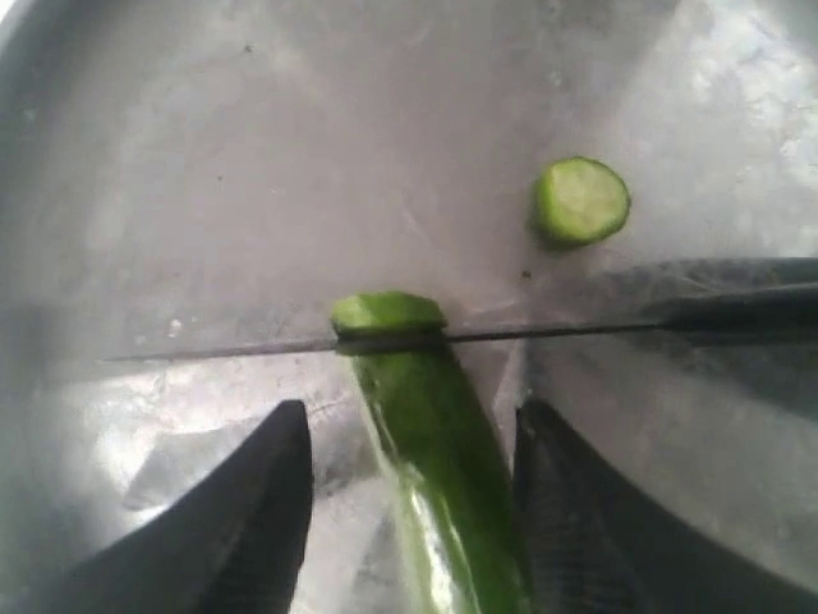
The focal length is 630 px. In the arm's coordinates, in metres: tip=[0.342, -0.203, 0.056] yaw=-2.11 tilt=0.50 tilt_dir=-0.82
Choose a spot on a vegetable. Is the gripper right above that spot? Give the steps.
Vegetable: pixel (441, 512)
Going straight down, the gripper lands at: (415, 446)
Gap right in the picture ≈ 0.004 m
Gap up in the picture ≈ -0.012 m
Picture right, in the arm's axes = (cos(yaw), sin(yaw)) = (cos(-2.11), sin(-2.11)) = (-0.513, -0.858)
Picture up, in the arm's axes = (-sin(yaw), cos(yaw)) = (0.858, -0.513)
Move = gap right * picture right + gap up * picture up = 0.004 * (-0.513, -0.858) + (-0.012) * (0.858, -0.513) = (-0.012, 0.003) m
New position = tip + move = (0.342, -0.203) + (-0.012, 0.003) = (0.330, -0.200) m
Distance to move = sqrt((-0.012)^2 + 0.003^2) = 0.012 m
Lined up (within 0.02 m)? 0.012 < 0.02, so yes
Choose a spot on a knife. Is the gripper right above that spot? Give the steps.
Knife: pixel (575, 330)
Going straight down, the gripper lands at: (415, 446)
Gap right in the picture ≈ 0.045 m
Gap up in the picture ≈ 0.022 m
Picture right, in the arm's axes = (cos(yaw), sin(yaw)) = (cos(-2.11), sin(-2.11)) = (-0.513, -0.858)
Picture up, in the arm's axes = (-sin(yaw), cos(yaw)) = (0.858, -0.513)
Move = gap right * picture right + gap up * picture up = 0.045 * (-0.513, -0.858) + 0.022 * (0.858, -0.513) = (-0.004, -0.050) m
New position = tip + move = (0.342, -0.203) + (-0.004, -0.050) = (0.338, -0.253) m
Distance to move = sqrt((-0.004)^2 + (-0.050)^2) = 0.050 m
Lined up (within 0.02 m)? 0.050 >= 0.02, so no
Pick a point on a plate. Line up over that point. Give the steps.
Plate: pixel (193, 154)
Going straight down, the gripper lands at: (415, 446)
Gap right in the picture ≈ -0.049 m
Gap up in the picture ≈ 0.064 m
Picture right, in the arm's axes = (cos(yaw), sin(yaw)) = (cos(-2.11), sin(-2.11)) = (-0.513, -0.858)
Picture up, in the arm's axes = (-sin(yaw), cos(yaw)) = (0.858, -0.513)
Move = gap right * picture right + gap up * picture up = -0.049 * (-0.513, -0.858) + 0.064 * (0.858, -0.513) = (0.080, 0.009) m
New position = tip + move = (0.342, -0.203) + (0.080, 0.009) = (0.422, -0.194) m
Distance to move = sqrt(0.080^2 + 0.009^2) = 0.081 m
Already lined up (within 0.02 m)? 0.081 >= 0.02, so no
